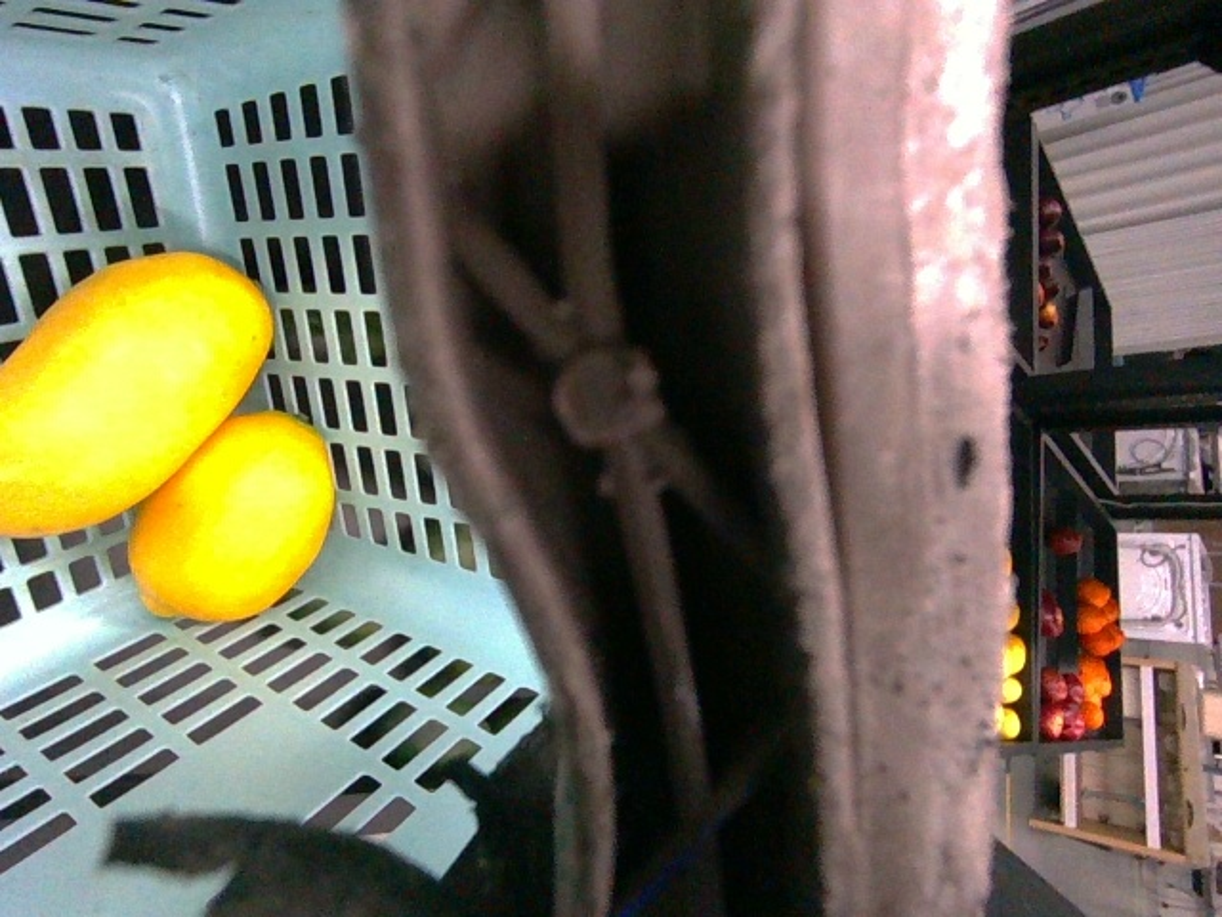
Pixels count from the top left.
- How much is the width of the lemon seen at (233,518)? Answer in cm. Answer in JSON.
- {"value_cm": 5.8}
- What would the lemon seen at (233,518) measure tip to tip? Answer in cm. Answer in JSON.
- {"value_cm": 8.8}
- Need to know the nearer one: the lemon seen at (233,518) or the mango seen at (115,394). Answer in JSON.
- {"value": "mango"}
